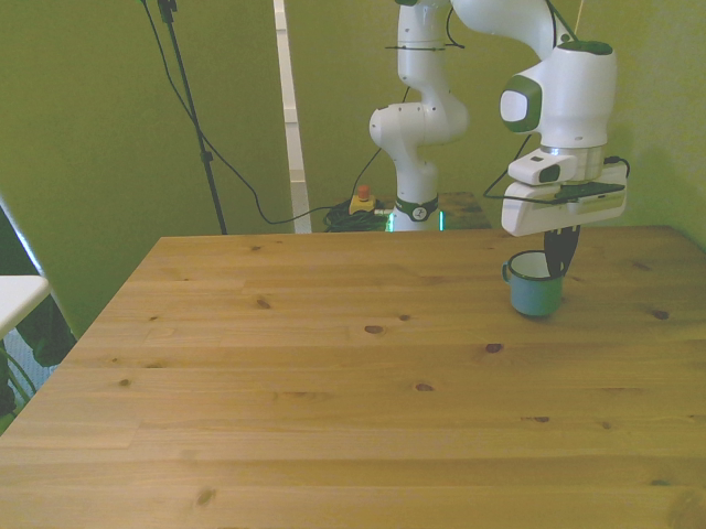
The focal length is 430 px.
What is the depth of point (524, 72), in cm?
65.0
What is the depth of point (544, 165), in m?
0.60
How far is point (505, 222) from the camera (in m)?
0.65
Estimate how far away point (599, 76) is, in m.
0.55
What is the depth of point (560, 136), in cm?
59.7
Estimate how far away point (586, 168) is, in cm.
59.9
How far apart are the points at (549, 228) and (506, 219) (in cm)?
7.8
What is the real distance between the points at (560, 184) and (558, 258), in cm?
12.4
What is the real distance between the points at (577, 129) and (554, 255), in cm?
19.7
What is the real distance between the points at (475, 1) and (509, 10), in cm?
5.6
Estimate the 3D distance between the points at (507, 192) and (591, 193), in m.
0.13
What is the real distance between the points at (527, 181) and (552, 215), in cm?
7.9
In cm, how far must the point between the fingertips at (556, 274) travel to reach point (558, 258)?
3.9
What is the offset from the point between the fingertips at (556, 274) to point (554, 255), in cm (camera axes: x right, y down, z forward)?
-1.8, -3.2, -3.0
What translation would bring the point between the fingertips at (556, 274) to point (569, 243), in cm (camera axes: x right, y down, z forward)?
0.5, -5.1, -3.3
